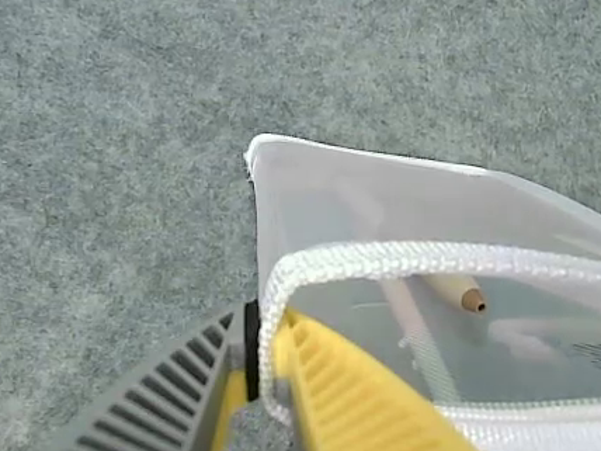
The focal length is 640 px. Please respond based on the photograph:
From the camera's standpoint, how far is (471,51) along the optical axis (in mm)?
352

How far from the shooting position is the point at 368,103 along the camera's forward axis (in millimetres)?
334

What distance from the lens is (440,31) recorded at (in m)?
0.35

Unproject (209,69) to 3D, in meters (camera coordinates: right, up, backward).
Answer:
(-0.045, 0.077, -0.316)

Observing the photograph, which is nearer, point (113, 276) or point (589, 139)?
point (113, 276)

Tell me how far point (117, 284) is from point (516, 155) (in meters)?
0.22

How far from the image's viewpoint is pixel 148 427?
9.6 centimetres

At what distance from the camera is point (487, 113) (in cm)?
35.0

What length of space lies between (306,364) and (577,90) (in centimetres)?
30.8

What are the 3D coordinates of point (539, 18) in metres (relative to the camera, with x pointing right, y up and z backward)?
(0.135, 0.117, -0.364)

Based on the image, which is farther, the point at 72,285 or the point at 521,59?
the point at 521,59

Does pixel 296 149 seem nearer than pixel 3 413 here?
No

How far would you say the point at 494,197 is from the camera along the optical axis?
328 mm

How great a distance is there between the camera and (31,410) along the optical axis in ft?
0.92

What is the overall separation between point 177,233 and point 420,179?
125 mm

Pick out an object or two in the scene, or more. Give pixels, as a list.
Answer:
- translucent white zip pouch (516, 328)

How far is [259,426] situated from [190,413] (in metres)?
0.21

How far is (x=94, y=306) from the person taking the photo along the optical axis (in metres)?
0.29
